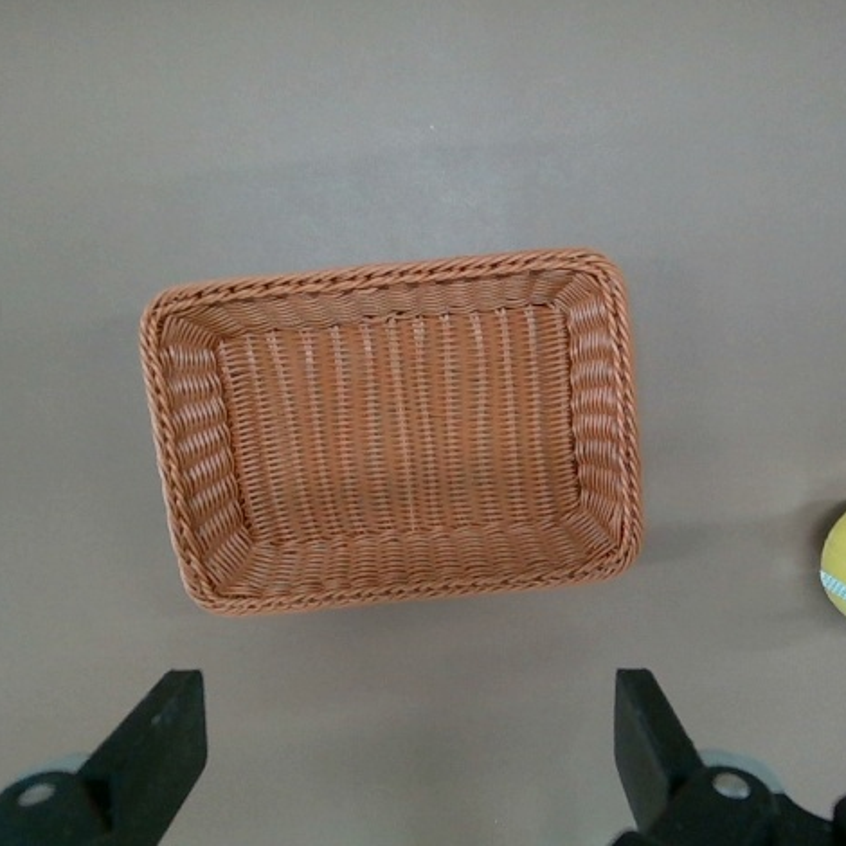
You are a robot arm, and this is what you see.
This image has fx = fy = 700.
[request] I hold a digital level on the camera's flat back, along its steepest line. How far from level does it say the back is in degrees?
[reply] 10°
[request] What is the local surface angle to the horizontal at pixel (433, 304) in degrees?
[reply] 58°
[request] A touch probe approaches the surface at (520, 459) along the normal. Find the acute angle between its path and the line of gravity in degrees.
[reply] 0°
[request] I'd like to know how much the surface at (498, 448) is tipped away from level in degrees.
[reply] 0°
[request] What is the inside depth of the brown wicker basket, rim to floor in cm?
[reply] 6 centimetres
